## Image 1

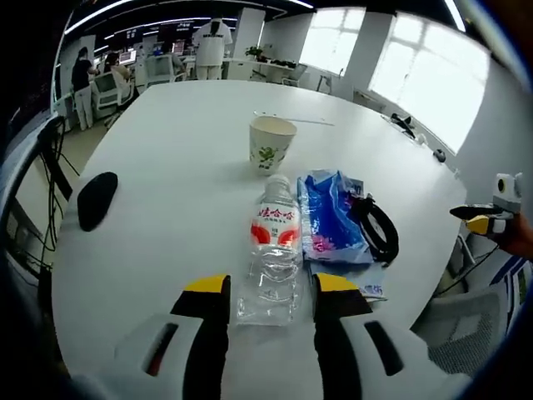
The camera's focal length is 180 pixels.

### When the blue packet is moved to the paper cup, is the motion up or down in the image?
Up.

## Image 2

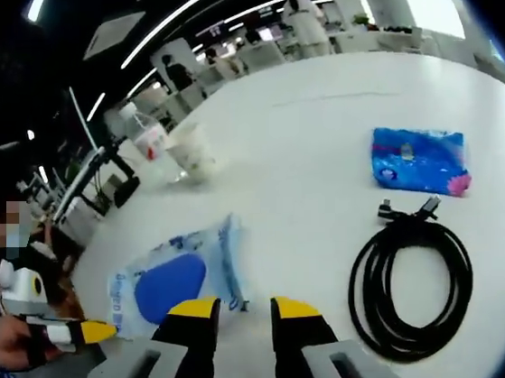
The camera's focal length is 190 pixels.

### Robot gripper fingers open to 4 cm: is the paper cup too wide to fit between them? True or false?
True.

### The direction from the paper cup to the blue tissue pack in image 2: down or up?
Down.

